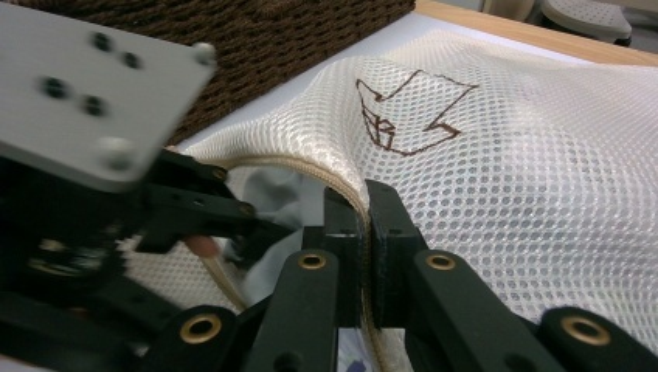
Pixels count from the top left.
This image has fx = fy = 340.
The dark brown wicker basket near x=295, y=39 has a depth from the camera of 30.6 cm.
The spot at x=516, y=329 has a depth from the camera of 5.2 cm.
The spot at x=503, y=216 has a depth from the camera of 13.3 cm.
The spot at x=334, y=261 has a depth from the camera of 7.0 cm.
